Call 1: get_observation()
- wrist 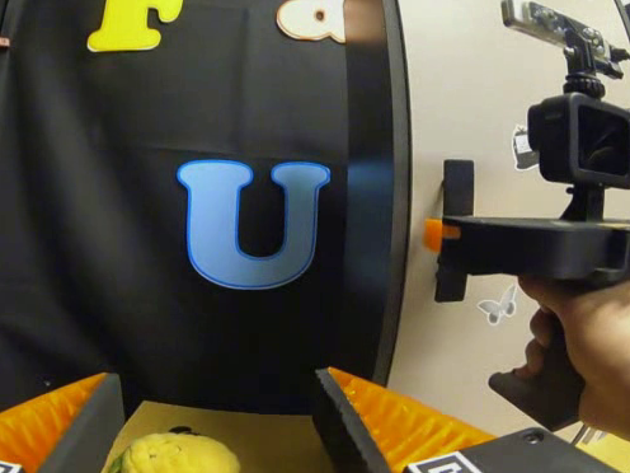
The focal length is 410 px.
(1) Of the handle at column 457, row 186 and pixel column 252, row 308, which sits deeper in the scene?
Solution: pixel column 252, row 308
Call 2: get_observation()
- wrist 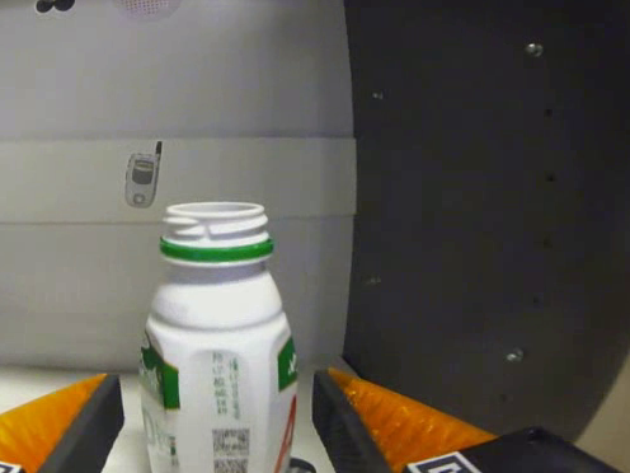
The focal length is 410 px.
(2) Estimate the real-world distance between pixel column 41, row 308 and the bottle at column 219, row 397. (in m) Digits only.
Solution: 0.272
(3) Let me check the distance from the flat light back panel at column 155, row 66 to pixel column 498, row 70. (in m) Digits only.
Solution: 0.261
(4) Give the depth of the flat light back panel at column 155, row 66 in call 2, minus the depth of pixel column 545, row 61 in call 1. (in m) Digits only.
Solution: -0.104
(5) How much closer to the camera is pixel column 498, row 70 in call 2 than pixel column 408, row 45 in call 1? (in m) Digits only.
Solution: 0.201
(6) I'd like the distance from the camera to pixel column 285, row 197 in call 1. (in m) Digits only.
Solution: 0.816
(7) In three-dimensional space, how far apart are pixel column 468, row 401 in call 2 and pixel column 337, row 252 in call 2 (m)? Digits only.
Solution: 0.205
